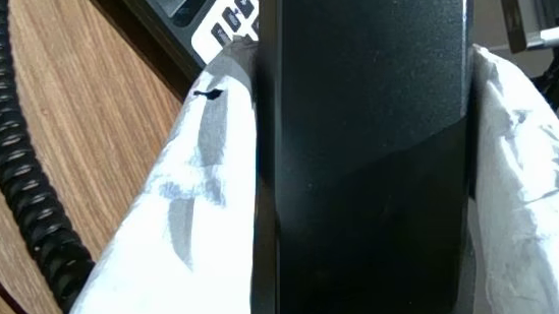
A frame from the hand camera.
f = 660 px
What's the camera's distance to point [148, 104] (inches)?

14.5

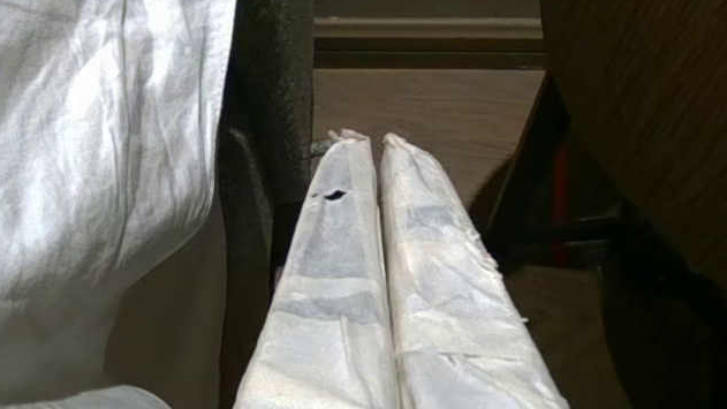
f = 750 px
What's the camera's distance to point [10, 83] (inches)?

7.5

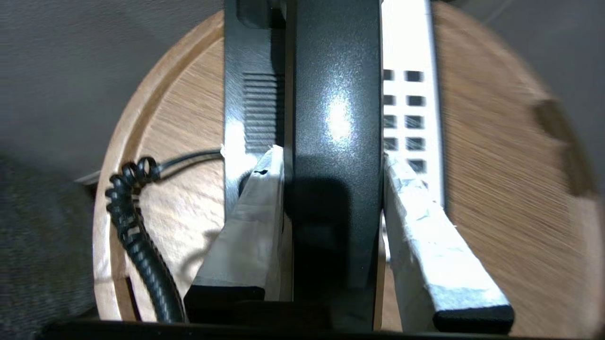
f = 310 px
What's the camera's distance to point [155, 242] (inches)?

8.0

